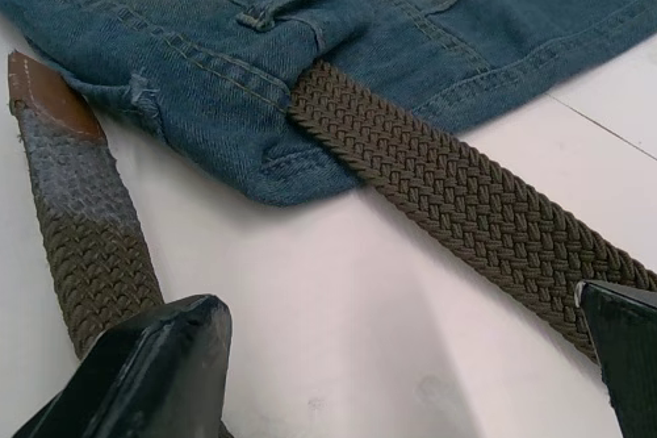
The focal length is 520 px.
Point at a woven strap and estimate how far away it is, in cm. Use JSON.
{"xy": [494, 222], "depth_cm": 17.1}
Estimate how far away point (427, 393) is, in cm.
15.3
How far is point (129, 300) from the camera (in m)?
0.136
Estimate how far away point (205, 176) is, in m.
0.190
